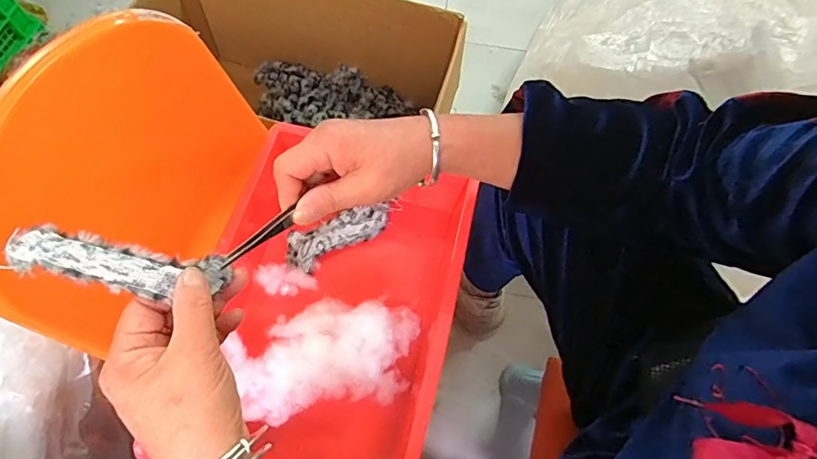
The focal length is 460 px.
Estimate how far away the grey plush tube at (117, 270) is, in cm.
28.9
